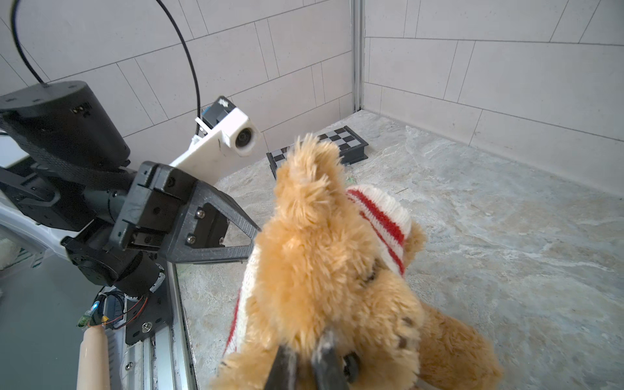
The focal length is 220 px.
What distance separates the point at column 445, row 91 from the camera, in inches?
about 22.2 in
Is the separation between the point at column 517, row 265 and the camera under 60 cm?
yes
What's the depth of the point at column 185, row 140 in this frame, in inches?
about 24.3 in
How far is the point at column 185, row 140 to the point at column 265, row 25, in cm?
about 36.5 cm
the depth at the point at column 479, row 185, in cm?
about 44.8 cm
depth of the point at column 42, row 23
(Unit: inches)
about 16.3 in
